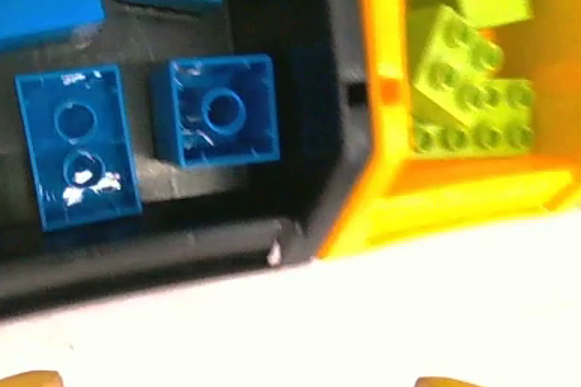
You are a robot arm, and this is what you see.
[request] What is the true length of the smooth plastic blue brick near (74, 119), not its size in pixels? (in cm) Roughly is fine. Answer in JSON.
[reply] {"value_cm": 5}
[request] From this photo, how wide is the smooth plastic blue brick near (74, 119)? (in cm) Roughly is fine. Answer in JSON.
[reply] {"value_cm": 3}
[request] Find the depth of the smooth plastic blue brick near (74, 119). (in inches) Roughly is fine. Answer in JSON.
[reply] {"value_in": 7}
